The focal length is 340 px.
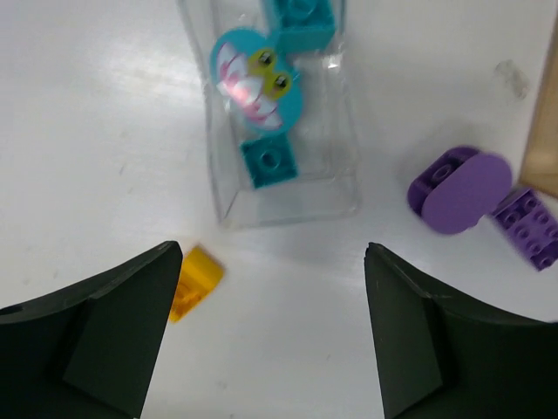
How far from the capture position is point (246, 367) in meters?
0.310

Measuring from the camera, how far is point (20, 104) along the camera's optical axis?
0.233m

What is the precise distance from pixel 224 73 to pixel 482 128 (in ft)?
0.587

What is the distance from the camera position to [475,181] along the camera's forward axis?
0.710 ft

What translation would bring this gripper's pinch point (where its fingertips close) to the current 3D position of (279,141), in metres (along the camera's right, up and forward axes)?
(0.006, 0.061, 0.066)

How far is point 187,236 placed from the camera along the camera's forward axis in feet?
0.871

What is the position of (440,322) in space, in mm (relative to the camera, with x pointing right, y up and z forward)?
(34, -23, 71)

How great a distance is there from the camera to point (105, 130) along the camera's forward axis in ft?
0.781

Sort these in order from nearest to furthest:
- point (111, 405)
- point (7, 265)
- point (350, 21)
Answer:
point (111, 405)
point (350, 21)
point (7, 265)

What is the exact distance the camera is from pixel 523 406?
0.051m

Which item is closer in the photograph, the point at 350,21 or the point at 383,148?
the point at 350,21

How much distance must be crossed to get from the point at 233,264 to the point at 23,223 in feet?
0.544

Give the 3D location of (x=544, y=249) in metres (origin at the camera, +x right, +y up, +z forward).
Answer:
(0.194, -0.027, 0.247)

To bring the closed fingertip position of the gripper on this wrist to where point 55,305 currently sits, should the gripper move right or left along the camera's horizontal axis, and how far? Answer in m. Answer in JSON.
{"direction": "left", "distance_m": 0.046}

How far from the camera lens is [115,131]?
23.8cm

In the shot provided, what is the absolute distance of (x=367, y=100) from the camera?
0.756ft

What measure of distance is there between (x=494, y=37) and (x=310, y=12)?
0.423 feet

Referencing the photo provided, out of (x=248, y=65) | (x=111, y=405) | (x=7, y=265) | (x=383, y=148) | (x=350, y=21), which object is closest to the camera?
(x=111, y=405)

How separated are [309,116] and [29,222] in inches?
8.99

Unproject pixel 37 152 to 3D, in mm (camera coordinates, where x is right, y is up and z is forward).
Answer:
(-174, 43, 244)

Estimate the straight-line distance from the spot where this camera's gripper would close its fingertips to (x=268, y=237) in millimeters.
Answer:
116

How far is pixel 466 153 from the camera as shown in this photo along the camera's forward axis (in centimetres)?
23.1

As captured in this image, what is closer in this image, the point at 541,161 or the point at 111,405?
the point at 111,405

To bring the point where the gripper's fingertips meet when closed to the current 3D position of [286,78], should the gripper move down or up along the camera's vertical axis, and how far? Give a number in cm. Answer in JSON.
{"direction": "up", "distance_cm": 9.3}

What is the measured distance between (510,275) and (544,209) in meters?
0.066

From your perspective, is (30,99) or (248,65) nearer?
(248,65)

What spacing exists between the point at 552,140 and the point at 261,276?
23.3cm
